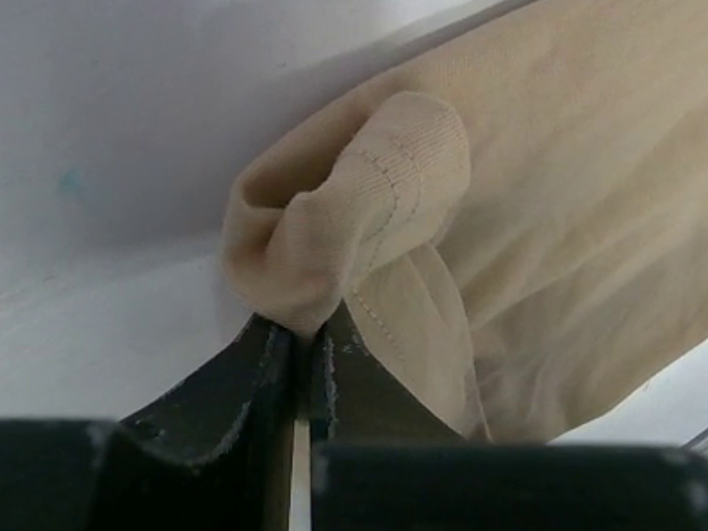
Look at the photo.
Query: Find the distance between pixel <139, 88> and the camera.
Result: Approx. 0.126 metres
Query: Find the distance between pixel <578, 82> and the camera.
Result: Approx. 0.164 metres
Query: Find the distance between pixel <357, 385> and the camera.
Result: Approx. 0.093 metres
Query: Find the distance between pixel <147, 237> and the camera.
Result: Approx. 0.147 metres
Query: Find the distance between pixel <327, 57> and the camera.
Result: Approx. 0.142 metres
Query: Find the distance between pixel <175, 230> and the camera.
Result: Approx. 0.150 metres
